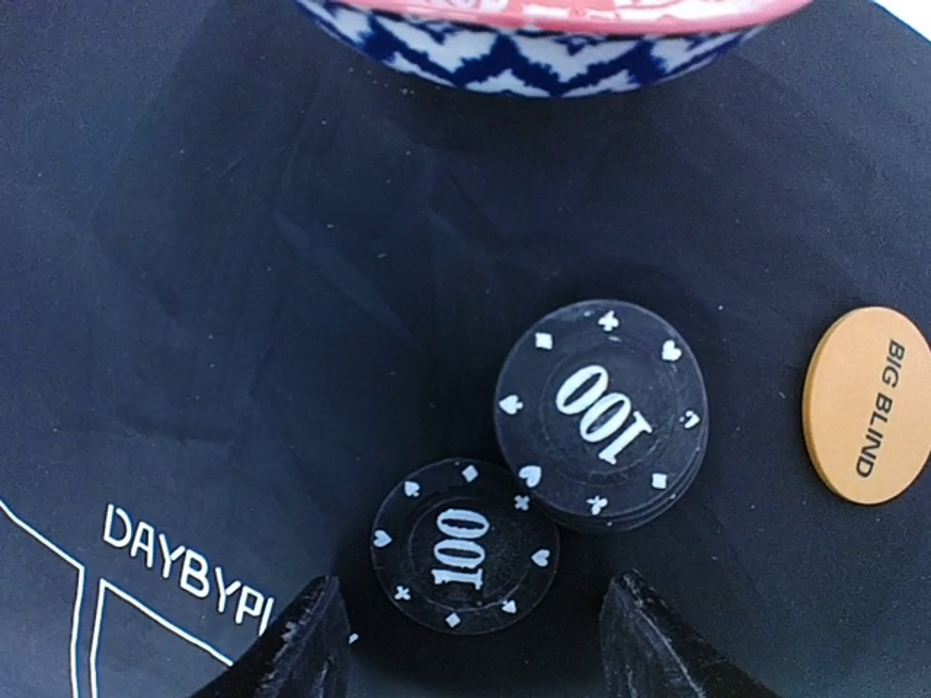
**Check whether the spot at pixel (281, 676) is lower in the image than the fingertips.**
Yes.

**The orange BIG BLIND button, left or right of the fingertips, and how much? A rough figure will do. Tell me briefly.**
My estimate is 4 inches right.

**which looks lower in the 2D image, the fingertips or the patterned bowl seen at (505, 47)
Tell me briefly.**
The fingertips are lower in the 2D image.

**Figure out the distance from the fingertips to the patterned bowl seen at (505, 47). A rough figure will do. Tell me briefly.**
roughly 4 inches

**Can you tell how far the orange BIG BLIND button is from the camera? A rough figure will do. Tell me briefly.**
It's 4 inches away.

